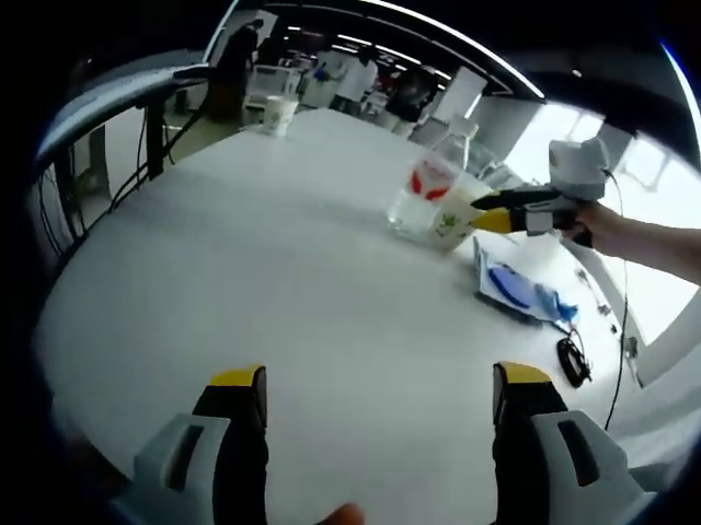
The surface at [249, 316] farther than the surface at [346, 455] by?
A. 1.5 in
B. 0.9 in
A
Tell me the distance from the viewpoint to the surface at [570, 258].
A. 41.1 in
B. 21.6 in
A
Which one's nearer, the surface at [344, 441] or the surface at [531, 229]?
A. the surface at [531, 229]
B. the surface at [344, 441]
B
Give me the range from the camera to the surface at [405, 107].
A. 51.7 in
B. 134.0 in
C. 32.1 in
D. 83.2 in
D
